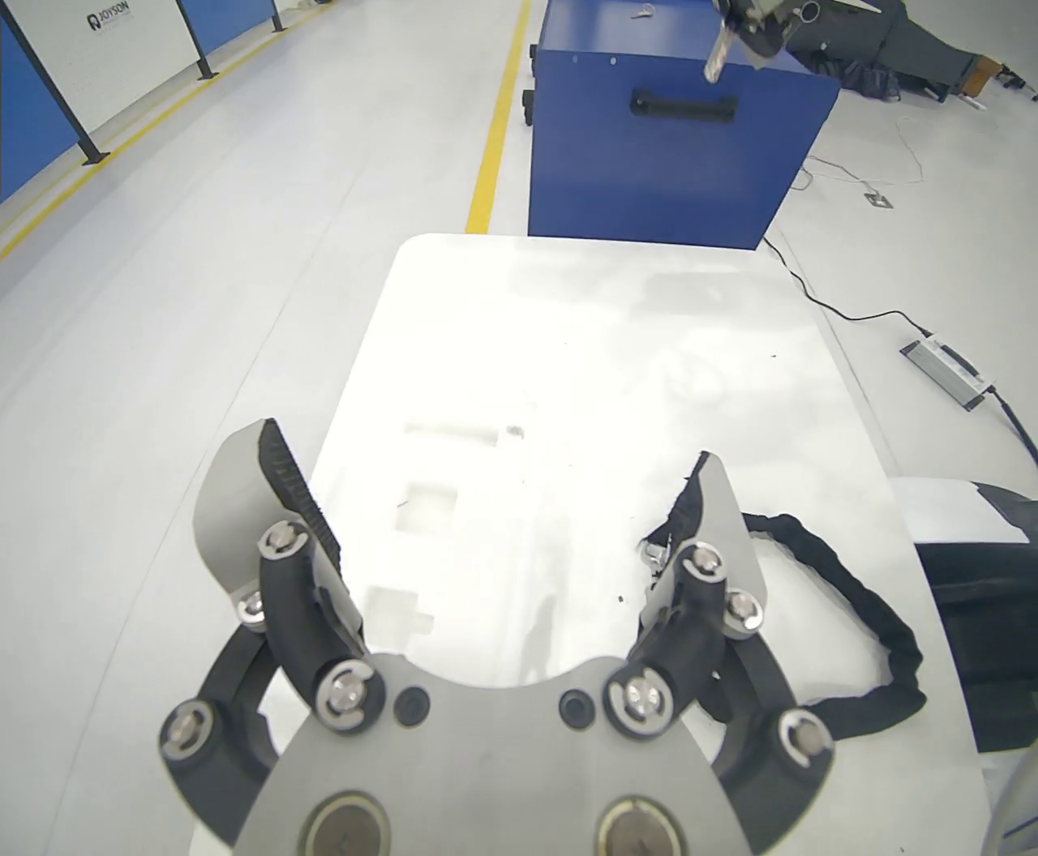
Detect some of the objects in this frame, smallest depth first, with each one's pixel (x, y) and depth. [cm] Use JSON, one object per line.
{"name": "black fabric cable loop", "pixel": [885, 706], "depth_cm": 25.9}
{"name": "blue metal cabinet", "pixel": [632, 141], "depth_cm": 54.8}

